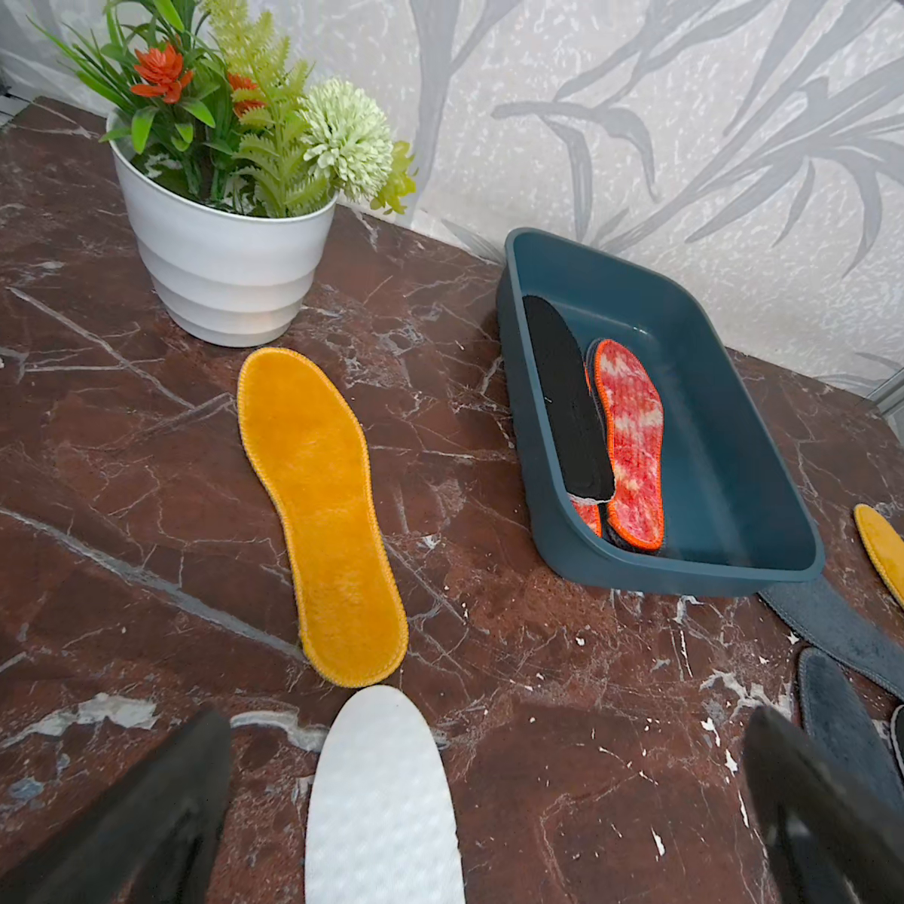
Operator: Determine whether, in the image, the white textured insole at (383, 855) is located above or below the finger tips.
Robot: The white textured insole at (383, 855) appears below the finger tips in the image.
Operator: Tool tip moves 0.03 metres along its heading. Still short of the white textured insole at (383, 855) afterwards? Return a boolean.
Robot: true
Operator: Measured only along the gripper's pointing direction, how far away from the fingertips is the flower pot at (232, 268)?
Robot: Approx. 0.261 metres.
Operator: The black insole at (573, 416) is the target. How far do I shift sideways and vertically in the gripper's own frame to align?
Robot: It's 0.070 metres right and 0.086 metres down.
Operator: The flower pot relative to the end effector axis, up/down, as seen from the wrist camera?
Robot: Should be 0.040 metres up.
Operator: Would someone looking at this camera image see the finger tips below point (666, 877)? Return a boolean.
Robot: False.
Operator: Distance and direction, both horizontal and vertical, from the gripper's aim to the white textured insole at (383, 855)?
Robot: You'd go 0.052 metres left and 0.180 metres down.
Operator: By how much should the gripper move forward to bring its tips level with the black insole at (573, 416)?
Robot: About 0.341 metres.
